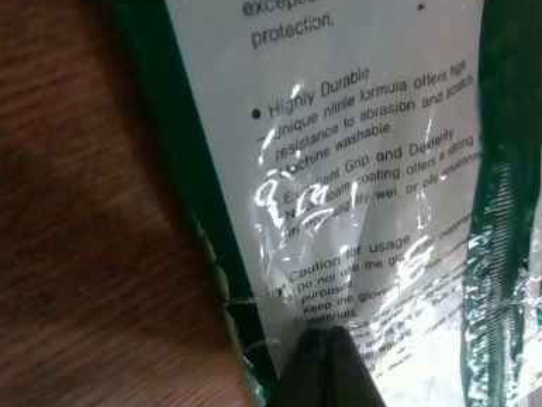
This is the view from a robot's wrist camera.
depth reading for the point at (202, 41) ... 62 mm.
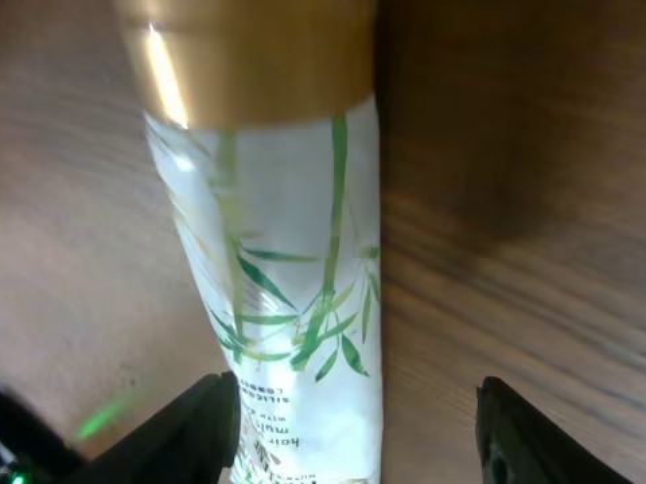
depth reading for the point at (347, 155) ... 89 mm.
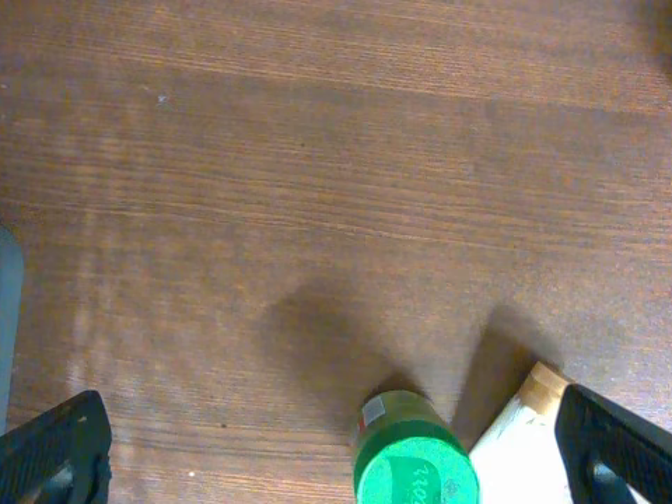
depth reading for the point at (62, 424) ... 79 mm.
